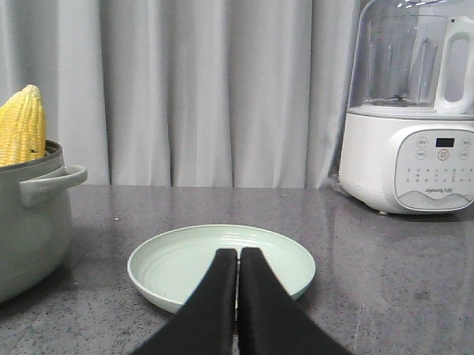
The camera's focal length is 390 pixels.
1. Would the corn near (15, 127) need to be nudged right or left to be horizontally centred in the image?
Right
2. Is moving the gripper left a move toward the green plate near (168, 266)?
Yes
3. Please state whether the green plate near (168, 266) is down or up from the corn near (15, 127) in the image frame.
Down
